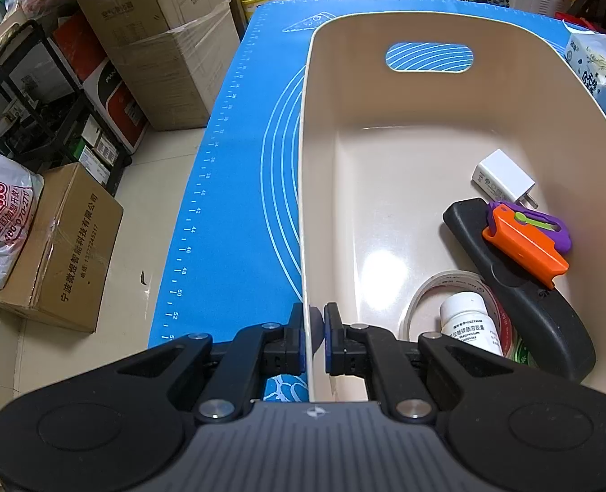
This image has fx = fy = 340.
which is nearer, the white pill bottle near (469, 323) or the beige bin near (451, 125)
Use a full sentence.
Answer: Comparing the white pill bottle near (469, 323) with the beige bin near (451, 125), the nearer to the camera is the white pill bottle.
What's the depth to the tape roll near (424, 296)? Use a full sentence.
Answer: The tape roll near (424, 296) lies at roughly 22.6 centimetres from the camera.
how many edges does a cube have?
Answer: A cube has 12 edges.
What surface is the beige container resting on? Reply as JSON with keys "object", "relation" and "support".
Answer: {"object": "beige container", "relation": "on", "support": "blue mat"}
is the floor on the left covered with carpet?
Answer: No, the floor there is light-coloured tile.
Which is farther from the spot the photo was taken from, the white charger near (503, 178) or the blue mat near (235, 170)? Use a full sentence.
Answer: Of the two, the white charger near (503, 178) and the blue mat near (235, 170), the farther is the blue mat.
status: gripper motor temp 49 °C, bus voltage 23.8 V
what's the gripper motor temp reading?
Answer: 49 °C
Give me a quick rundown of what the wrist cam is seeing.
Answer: The gripper's two black fingers are at the near edge of a beige plastic bin with a handle cutout, sitting on a blue mat with white markings. Inside the bin are a white charger, orange and purple tools, a long black object, a tape roll and a small white bottle. Cardboard boxes and a black rack are on the floor to the left.
